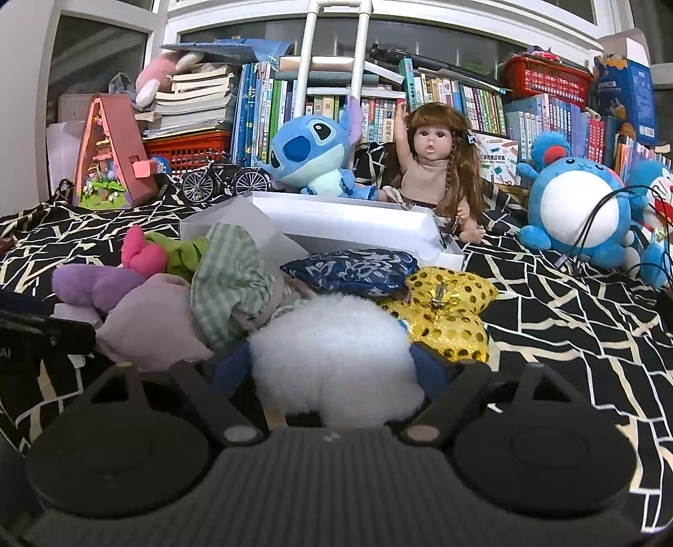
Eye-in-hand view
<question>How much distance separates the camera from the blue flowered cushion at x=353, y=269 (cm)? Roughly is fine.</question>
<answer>approximately 18 centimetres</answer>
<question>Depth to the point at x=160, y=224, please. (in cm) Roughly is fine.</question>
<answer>approximately 41 centimetres</answer>
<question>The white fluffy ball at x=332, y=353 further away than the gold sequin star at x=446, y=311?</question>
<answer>no</answer>
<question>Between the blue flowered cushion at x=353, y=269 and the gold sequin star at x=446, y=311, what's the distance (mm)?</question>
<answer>approximately 66 millimetres</answer>
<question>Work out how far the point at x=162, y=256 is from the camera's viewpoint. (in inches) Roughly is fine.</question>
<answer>approximately 8 inches</answer>
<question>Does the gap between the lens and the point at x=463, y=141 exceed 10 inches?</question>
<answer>yes</answer>
